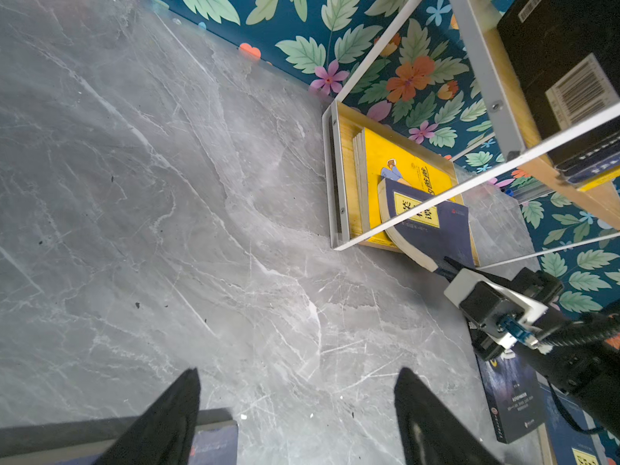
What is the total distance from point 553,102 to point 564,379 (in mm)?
220

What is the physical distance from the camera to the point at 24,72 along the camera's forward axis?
0.21 metres

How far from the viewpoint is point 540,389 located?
0.47m

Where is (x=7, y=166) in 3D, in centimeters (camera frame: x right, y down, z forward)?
(-22.6, -4.6, 18.4)

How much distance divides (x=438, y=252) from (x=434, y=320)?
0.11 meters

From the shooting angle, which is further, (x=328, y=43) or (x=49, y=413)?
(x=328, y=43)

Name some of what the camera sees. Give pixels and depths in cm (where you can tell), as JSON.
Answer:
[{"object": "bright yellow paperback", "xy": [385, 161], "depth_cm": 36.0}, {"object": "yellow title label", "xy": [407, 204]}]

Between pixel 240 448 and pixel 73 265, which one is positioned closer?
pixel 73 265

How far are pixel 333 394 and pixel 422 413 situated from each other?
0.732 ft

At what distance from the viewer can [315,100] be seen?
1.354ft

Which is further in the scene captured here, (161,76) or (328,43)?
(328,43)

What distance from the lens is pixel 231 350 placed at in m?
0.23

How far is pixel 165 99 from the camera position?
272mm

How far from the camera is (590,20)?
0.595ft

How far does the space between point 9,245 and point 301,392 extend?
25.6cm

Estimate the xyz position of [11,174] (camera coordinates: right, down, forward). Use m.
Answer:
(-0.223, -0.041, 0.184)

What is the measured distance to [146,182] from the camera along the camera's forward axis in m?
0.23

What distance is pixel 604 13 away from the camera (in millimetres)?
175
